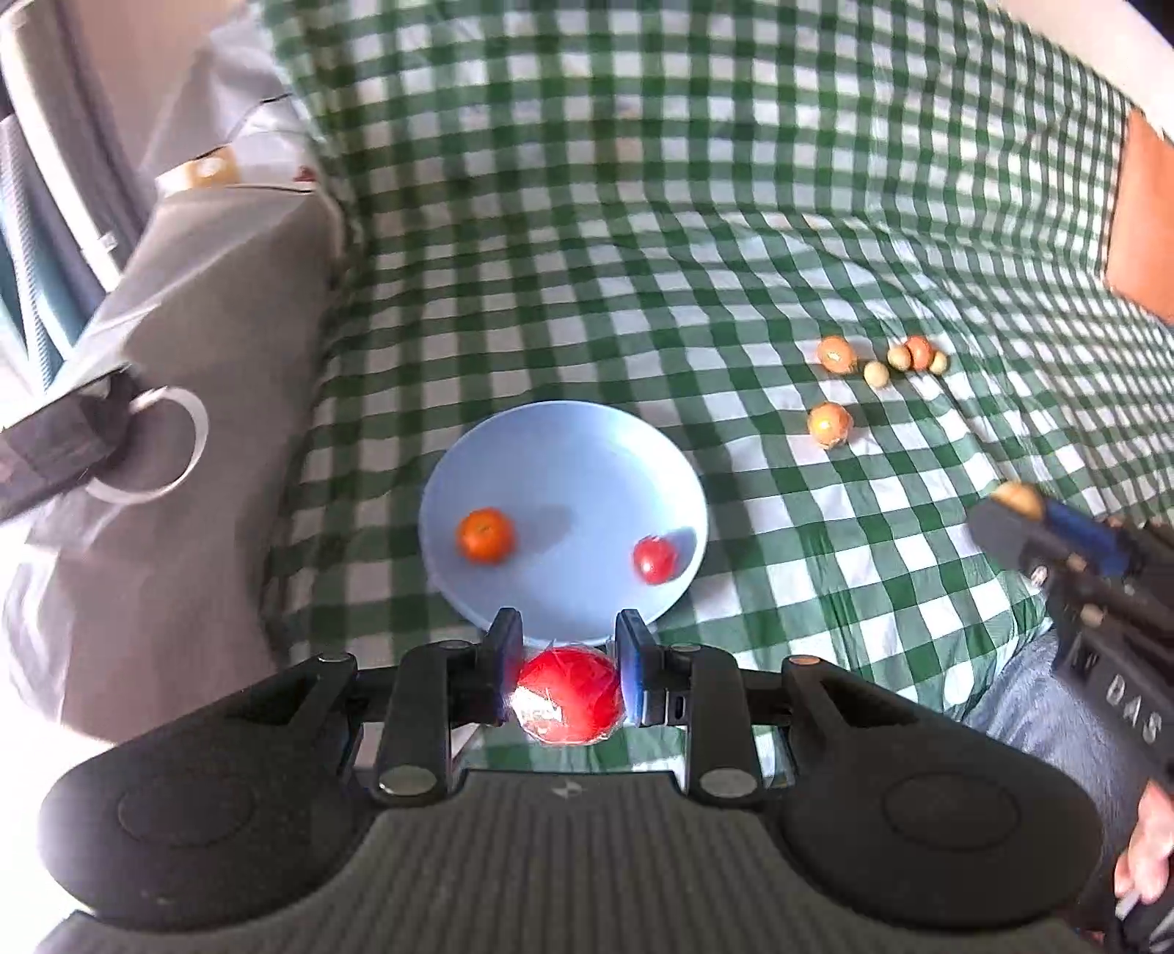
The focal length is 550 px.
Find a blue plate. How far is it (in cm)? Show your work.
Pixel: (585, 481)
Opposite edges: (419, 523), (706, 523)
Apparent size = 706 - 419 = 287 px
Real size ≈ 19.9 cm
Depth = focal length × real size / apparent size = 550 × 19.9 / 287 = 38.1 cm
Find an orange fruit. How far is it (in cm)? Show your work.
Pixel: (486, 531)
Opposite edges: (456, 535), (513, 535)
Apparent size = 513 - 456 = 57 px
Real size ≈ 3.8 cm
Depth = focal length × real size / apparent size = 550 × 3.8 / 57 = 36.7 cm
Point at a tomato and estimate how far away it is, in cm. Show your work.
Pixel: (654, 558)
Opposite edges: (654, 536), (654, 584)
Apparent size = 584 - 536 = 48 px
Real size ≈ 3.2 cm
Depth = focal length × real size / apparent size = 550 × 3.2 / 48 = 36.7 cm
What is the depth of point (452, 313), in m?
0.521
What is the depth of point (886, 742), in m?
0.062
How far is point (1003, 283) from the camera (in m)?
0.593
